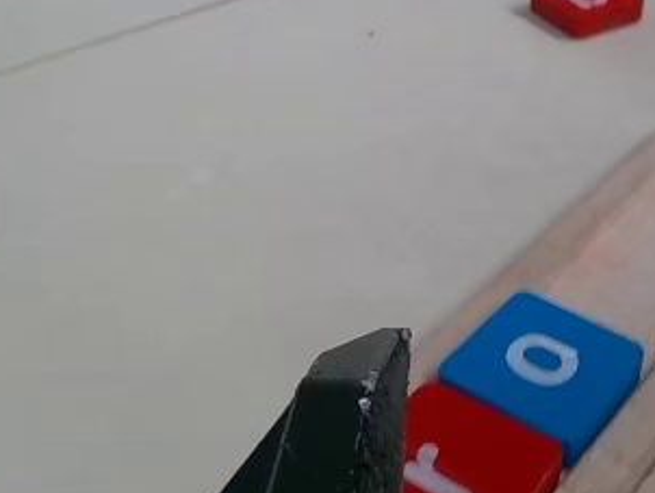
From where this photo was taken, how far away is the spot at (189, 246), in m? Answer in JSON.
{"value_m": 0.215}
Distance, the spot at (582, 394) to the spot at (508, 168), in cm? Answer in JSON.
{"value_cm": 8.8}
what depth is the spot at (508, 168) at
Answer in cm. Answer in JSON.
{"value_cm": 23.1}
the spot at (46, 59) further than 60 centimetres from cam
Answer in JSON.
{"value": false}
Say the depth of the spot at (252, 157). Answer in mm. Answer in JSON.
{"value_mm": 244}
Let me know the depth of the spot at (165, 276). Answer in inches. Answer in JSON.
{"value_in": 8.1}
